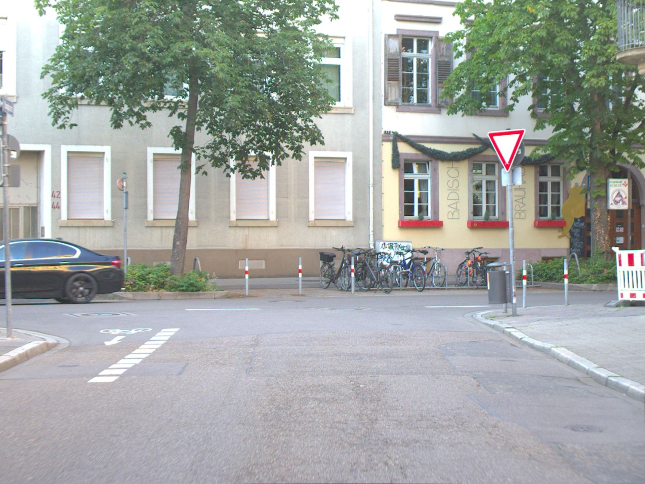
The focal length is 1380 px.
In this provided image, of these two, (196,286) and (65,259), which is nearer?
(65,259)

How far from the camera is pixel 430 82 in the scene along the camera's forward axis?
43.8m

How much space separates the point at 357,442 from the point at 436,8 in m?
34.8

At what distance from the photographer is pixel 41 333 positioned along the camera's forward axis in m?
21.3

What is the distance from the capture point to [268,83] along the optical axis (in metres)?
34.9

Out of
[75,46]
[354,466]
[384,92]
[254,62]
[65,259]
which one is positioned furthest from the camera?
[384,92]

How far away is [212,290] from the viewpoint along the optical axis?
3384 cm

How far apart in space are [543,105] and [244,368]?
31.0 m

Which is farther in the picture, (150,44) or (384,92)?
(384,92)

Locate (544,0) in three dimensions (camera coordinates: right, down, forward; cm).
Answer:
(584, -630, 3618)

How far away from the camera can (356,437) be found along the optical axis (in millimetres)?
10154

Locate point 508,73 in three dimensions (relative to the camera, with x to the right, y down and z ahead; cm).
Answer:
(518, -466, 3829)

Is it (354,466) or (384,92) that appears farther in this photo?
(384,92)

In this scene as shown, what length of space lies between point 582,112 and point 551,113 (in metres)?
5.35

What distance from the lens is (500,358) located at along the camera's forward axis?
16.7 m

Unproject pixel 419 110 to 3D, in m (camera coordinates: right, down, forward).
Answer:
(3.02, -4.09, 43.24)

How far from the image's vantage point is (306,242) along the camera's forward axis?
137 ft

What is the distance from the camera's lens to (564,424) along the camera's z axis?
1106 centimetres

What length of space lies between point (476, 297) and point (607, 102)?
8831 mm

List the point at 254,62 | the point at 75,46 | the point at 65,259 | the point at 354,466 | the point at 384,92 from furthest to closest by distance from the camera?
the point at 384,92, the point at 75,46, the point at 254,62, the point at 65,259, the point at 354,466

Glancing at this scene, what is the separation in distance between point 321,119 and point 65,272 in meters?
8.94

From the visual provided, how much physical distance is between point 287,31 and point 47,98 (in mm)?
7448

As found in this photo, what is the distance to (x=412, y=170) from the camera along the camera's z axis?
43132 mm
